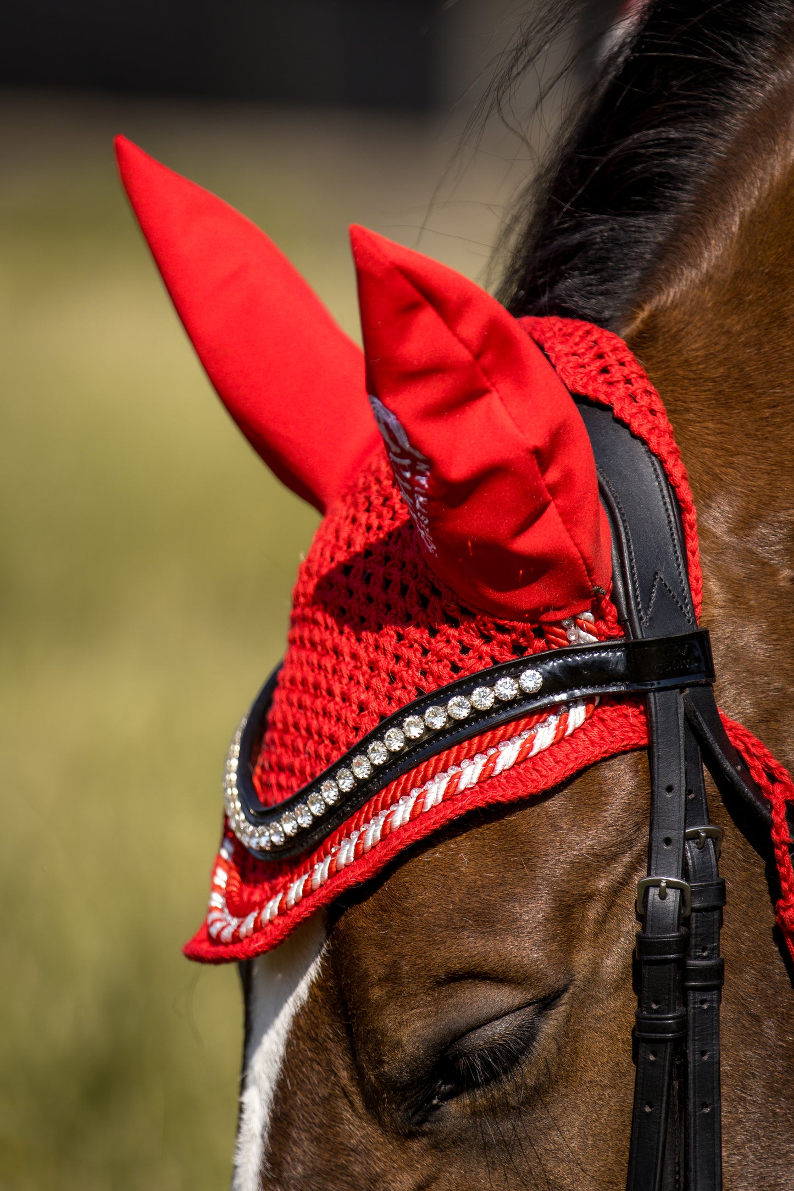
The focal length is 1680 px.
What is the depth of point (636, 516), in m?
0.742
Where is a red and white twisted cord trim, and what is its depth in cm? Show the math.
Position in the image: (389, 821)
Edge pixels: (207, 928), (597, 699)
Span in the image = √((597 − 207)² + (928 − 699)²) = 452 px
Real span ≈ 19.9 cm
Depth = focal length × real span / span in the image = 1680 × 19.9 / 452 = 74.0 cm
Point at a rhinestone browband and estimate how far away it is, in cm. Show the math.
Position in the image: (442, 730)
Edge pixels: (227, 812), (706, 634)
Span in the image = √((706 − 227)² + (812 − 634)²) = 511 px
Real span ≈ 22.5 cm
Depth = focal length × real span / span in the image = 1680 × 22.5 / 511 = 74.0 cm
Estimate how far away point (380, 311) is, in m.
0.626
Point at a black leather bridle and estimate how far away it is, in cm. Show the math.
Position in the image: (674, 803)
Edge pixels: (578, 398), (686, 1190)
Span in the image = √((686 − 578)² + (1190 − 398)²) = 799 px
Real span ≈ 35.0 cm
Depth = focal length × real span / span in the image = 1680 × 35.0 / 799 = 73.6 cm
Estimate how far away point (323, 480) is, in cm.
87.0
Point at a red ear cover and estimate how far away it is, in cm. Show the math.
Position in the image: (480, 438)
Edge pixels: (362, 228), (566, 613)
Span in the image = √((566 − 362)² + (613 − 228)²) = 436 px
Real span ≈ 17.4 cm
Depth = focal length × real span / span in the image = 1680 × 17.4 / 436 = 67.0 cm
